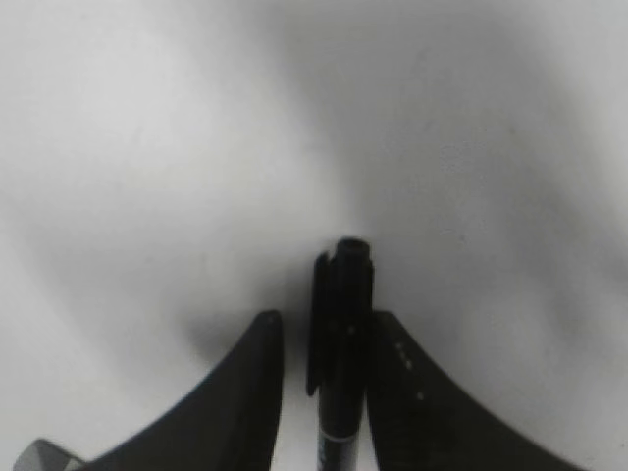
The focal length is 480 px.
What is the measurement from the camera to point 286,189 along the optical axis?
0.344ft

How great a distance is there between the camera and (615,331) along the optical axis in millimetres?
115

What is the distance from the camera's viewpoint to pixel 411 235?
4.25 inches

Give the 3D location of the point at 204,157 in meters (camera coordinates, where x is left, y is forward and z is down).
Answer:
(0.023, 0.103, -0.013)

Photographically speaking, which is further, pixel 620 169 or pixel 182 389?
pixel 182 389

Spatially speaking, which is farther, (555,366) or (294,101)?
(555,366)

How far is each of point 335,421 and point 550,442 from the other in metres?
0.059

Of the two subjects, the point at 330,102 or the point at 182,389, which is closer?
the point at 330,102

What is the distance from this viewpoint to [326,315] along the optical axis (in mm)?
111

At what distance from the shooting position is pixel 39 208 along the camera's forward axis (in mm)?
109

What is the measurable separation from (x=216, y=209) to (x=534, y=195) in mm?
69

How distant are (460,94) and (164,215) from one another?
2.68 inches

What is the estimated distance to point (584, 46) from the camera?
3.62 inches

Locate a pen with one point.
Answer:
(340, 343)

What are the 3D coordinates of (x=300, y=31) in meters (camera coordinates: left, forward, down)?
(0.003, 0.093, -0.036)

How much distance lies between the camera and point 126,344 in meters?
0.122

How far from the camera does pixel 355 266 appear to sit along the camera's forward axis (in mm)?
106

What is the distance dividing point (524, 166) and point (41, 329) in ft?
0.392
